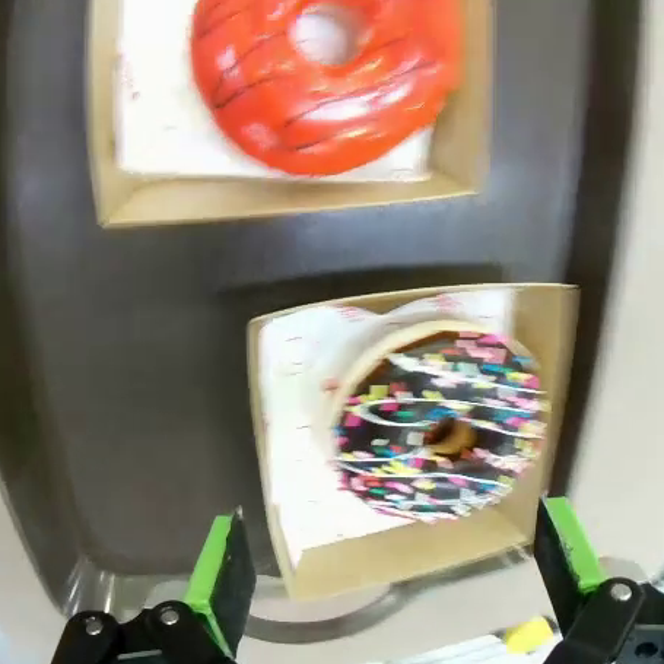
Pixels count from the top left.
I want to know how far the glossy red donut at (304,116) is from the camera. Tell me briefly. Measured from the camera, the glossy red donut at (304,116) is 15.7cm away.
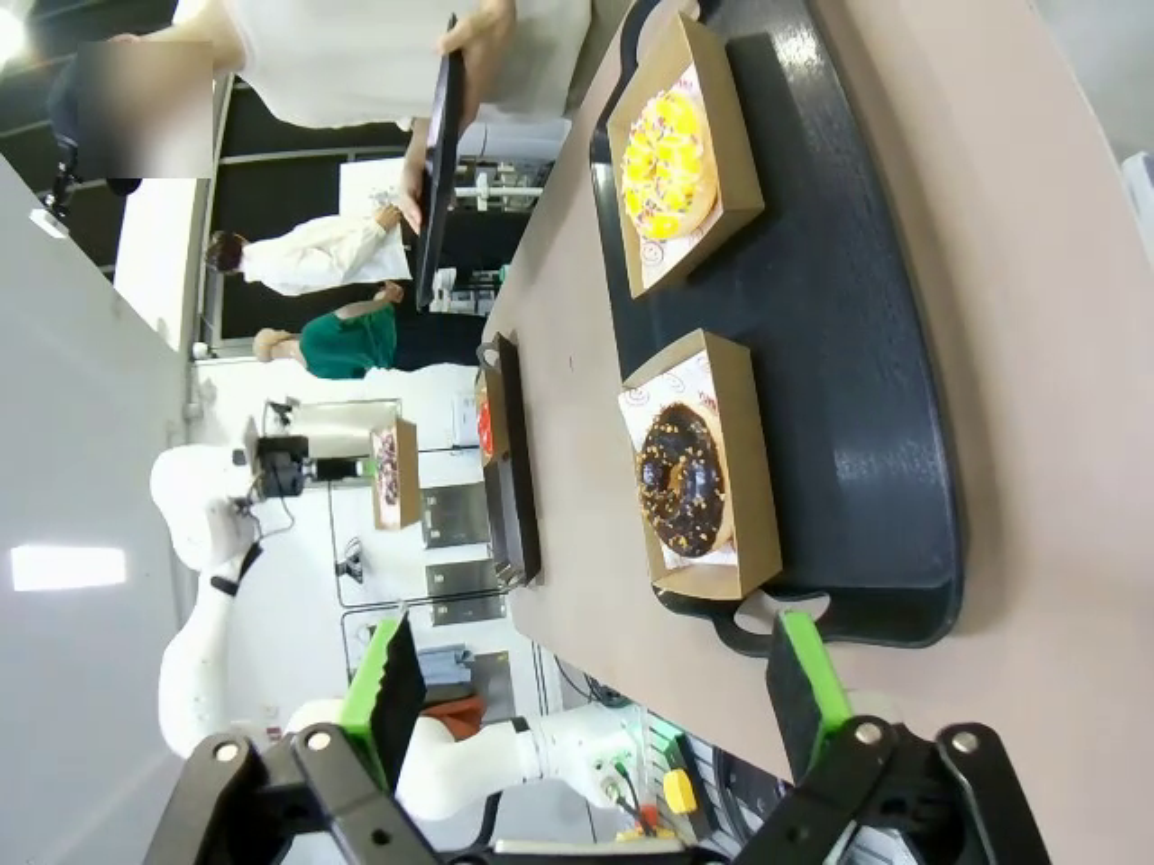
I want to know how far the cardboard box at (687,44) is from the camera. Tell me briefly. Measured from the camera, the cardboard box at (687,44) is 32.1cm away.
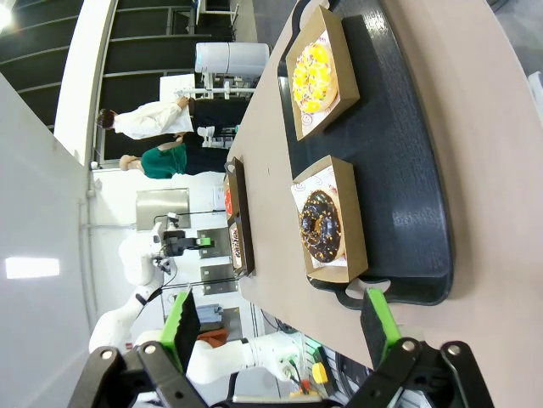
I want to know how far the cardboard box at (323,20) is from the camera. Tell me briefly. Measured from the camera, the cardboard box at (323,20) is 32.2cm away.
